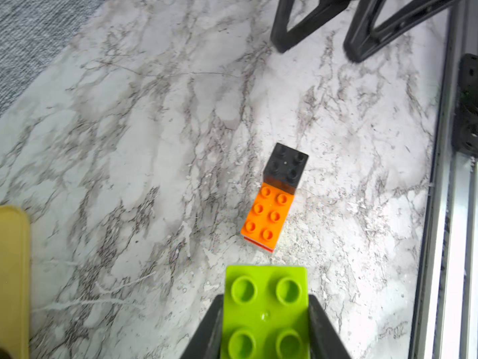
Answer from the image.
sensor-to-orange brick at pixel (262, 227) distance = 19.2 cm
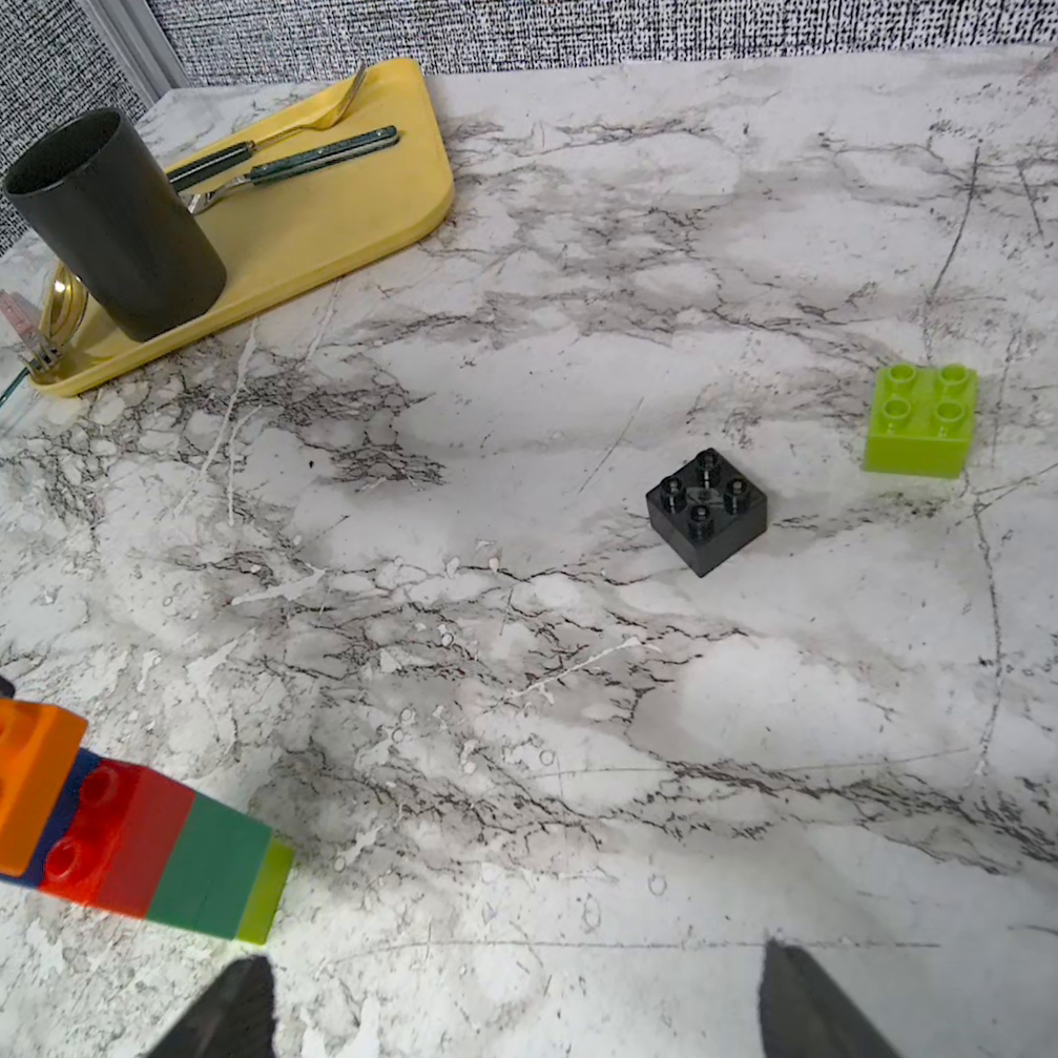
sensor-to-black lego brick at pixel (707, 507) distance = 25.5 cm
